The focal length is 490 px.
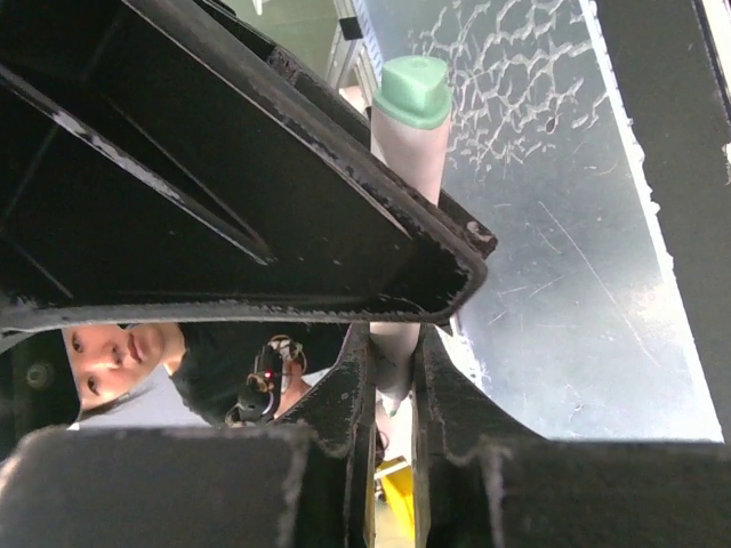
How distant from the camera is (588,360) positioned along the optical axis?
14.79 inches

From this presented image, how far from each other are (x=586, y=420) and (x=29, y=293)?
41.3cm

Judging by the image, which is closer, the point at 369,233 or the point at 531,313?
the point at 369,233

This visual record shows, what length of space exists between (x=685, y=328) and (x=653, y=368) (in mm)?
47

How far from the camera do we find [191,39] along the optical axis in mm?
75

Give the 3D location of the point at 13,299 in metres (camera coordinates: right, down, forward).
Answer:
(-0.064, 0.005, 0.094)

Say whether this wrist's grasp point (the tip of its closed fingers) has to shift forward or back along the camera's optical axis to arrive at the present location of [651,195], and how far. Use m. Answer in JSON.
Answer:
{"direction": "forward", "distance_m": 0.123}

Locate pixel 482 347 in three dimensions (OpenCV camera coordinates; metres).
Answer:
(0.138, 0.086, 0.568)

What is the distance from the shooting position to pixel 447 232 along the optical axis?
0.257ft

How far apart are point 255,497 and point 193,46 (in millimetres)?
67

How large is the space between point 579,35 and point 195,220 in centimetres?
29.2

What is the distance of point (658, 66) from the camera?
24.5 cm

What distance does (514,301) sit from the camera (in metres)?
0.46

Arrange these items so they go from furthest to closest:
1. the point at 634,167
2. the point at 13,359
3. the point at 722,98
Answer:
the point at 634,167
the point at 722,98
the point at 13,359

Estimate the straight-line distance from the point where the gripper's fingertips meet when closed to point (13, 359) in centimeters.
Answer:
12.7

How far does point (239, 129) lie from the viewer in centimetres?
8.0

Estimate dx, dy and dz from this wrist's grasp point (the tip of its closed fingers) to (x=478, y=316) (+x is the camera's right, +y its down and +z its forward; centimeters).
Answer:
(11.9, 3.2, 40.7)

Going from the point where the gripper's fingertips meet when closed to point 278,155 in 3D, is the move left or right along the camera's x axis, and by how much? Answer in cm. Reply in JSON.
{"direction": "left", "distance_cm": 2.4}

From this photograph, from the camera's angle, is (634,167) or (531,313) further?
(531,313)

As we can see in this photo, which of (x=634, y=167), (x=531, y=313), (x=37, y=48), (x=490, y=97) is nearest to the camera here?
(x=37, y=48)

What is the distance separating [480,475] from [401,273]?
0.164 feet

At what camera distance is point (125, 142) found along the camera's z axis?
0.08 m

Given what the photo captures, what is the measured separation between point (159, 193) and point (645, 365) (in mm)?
329

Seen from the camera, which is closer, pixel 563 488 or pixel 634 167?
pixel 563 488

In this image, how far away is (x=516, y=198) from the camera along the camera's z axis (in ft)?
1.32

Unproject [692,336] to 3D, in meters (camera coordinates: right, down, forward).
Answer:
(0.190, 0.036, 0.271)

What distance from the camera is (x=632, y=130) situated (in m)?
0.27
